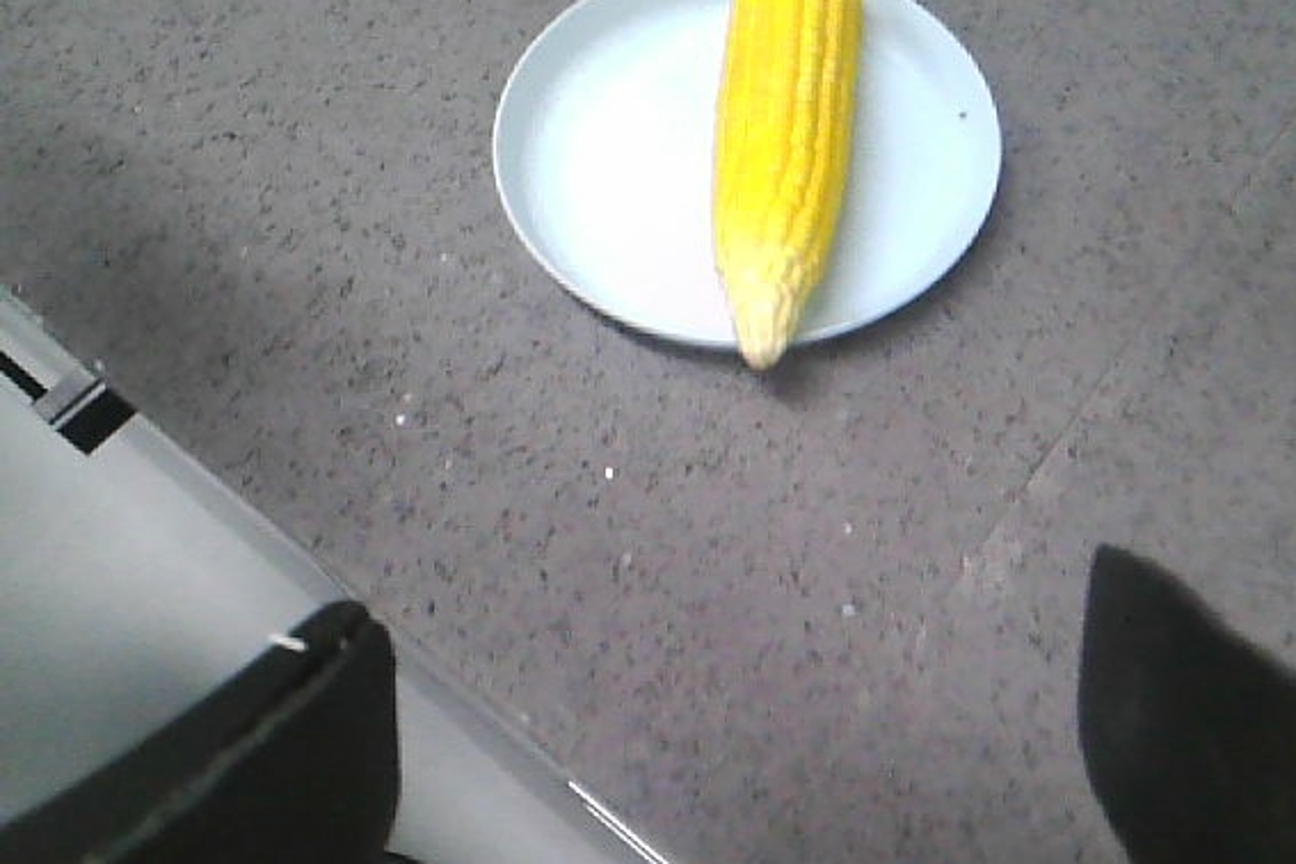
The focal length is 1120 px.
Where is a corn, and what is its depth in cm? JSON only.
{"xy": [789, 72], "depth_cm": 38.1}
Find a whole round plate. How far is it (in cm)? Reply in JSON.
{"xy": [606, 108], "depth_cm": 43.6}
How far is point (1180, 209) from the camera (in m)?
0.42
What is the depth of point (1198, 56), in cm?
45.4
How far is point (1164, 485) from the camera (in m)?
0.36
